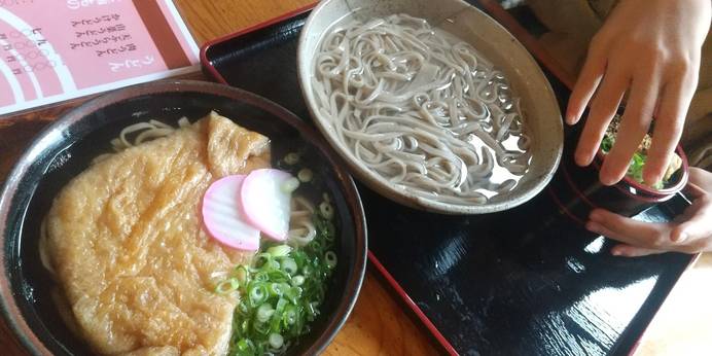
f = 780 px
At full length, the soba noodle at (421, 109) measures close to 196 mm.
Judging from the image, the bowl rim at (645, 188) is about 70 mm long.
